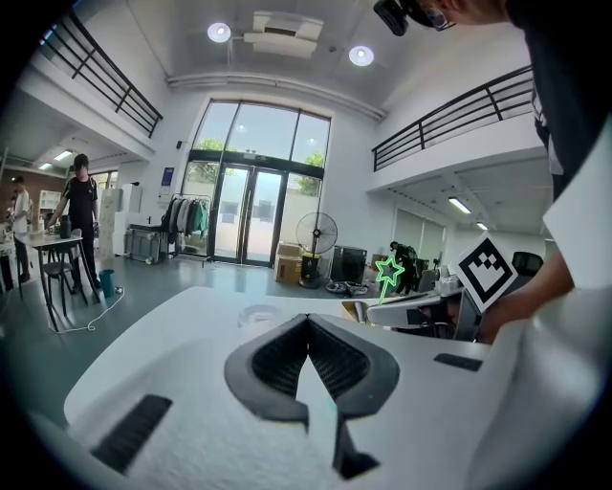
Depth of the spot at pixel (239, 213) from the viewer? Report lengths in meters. 3.425 m.
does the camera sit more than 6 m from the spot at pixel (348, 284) No.
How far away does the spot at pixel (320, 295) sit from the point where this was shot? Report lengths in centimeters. 260.8 cm.
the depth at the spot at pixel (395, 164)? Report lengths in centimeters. 275.9 cm.
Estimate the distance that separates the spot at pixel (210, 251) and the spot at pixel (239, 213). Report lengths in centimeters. 123.5 cm.
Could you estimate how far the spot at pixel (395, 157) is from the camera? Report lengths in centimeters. 297.9 cm.
